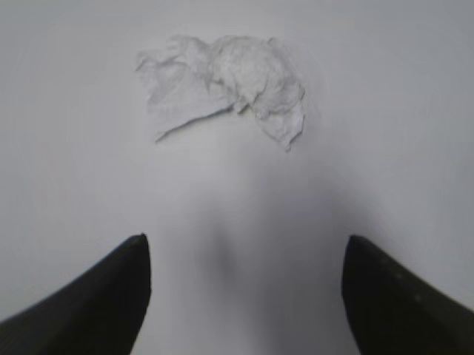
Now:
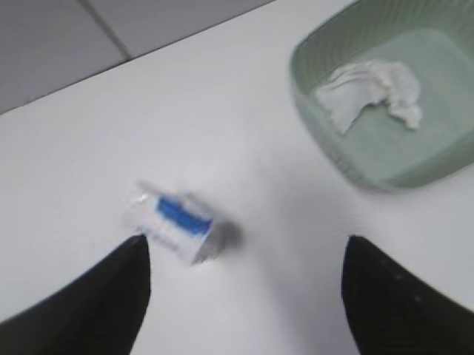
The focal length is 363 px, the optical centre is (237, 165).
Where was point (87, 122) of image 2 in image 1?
out of view
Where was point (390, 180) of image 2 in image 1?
out of view
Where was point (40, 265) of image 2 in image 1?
out of view
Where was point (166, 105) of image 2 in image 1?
out of view
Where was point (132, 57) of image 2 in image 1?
out of view
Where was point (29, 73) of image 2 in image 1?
out of view
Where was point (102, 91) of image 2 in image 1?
out of view
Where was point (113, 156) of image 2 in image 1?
out of view
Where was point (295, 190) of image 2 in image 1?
out of view
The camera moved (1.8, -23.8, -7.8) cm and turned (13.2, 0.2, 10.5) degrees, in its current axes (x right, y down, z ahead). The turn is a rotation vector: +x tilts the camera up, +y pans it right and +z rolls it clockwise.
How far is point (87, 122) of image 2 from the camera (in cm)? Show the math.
Match in image 1: out of view, so can't triangulate
Estimated depth ≈ 39.5 cm
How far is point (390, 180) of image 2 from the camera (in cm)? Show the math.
Match in image 1: out of view, so can't triangulate
Estimated depth ≈ 36.2 cm
